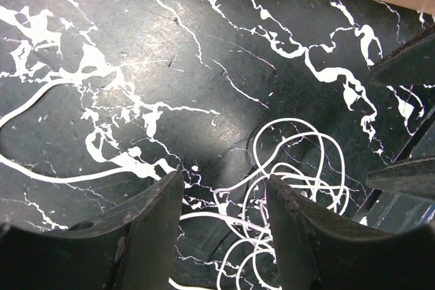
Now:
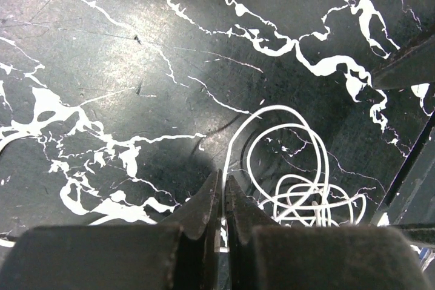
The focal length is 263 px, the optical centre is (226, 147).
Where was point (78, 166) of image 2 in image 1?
[106, 118]
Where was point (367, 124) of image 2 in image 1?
[357, 131]
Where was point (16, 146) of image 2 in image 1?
[58, 90]
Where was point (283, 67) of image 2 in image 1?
[292, 68]
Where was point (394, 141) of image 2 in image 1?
[379, 151]
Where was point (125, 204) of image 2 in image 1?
[139, 160]
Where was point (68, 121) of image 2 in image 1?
[106, 77]
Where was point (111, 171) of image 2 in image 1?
[133, 128]
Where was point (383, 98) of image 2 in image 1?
[374, 111]
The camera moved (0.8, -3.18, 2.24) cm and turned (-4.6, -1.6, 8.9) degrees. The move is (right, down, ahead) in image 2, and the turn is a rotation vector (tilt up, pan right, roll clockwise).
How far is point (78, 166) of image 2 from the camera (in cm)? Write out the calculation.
Match in image 1: (106, 118)
Lens distortion: small
Corrected for the turn = (106, 118) rotated by (4.6, 1.6, -8.9) degrees = (109, 115)
Disparity in y = 115 − 166 = -51 px
Pixels from centre = 115 − 147 = -32 px
Depth = (focal length × move down − pixels from centre × move ahead) ÷ disparity = (263 × (-3.18) − (-32) × 2.24) ÷ (-51) = (-836.34 − (-71.68)) ÷ (-51) = -764.66 ÷ (-51) = 15.0 cm
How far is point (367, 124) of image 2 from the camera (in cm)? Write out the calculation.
Match in image 1: (357, 131)
Lens distortion: small
Corrected for the turn = (357, 131) rotated by (4.6, 1.6, -8.9) degrees = (362, 88)
Disparity in y = 88 − 124 = -36 px
Pixels from centre = 88 − 147 = -59 px
Depth = (focal length × move down − pixels from centre × move ahead) ÷ disparity = (263 × (-3.18) − (-59) × 2.24) ÷ (-36) = (-836.34 − (-132.16)) ÷ (-36) = -704.18 ÷ (-36) = 19.6 cm
